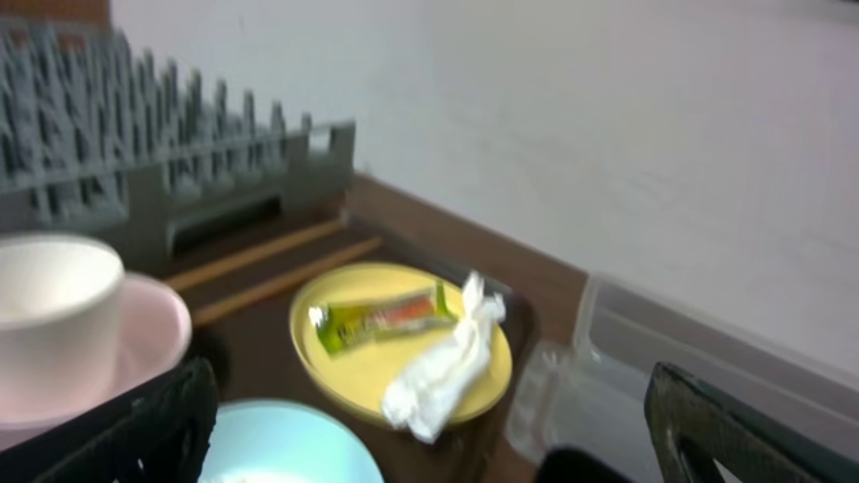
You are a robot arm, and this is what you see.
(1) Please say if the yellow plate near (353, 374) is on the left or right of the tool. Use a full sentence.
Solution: To reach the yellow plate near (353, 374), the hand has to go left.
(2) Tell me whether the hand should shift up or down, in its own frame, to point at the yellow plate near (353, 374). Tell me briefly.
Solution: Shift down.
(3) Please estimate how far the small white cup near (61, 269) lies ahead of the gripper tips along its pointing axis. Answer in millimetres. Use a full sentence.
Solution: Along the gripper's pointing direction, the small white cup near (61, 269) lies ahead of the fingertips by 147 millimetres.
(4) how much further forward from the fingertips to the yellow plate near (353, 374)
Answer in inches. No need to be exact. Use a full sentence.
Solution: Moving straight along its axis, the tool tip reaches the level of the yellow plate near (353, 374) after 7 inches.
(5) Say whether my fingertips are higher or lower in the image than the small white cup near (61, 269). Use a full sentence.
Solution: In the image, the fingertips appear lower than the small white cup near (61, 269).
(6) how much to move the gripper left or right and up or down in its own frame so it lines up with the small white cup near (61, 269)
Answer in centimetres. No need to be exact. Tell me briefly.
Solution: Move 21 centimetres to the left and 5 centimetres down.
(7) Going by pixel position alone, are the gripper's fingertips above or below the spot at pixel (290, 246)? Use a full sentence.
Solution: In the image, the gripper's fingertips are below the spot at pixel (290, 246).
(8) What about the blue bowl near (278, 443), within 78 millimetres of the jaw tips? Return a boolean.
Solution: False
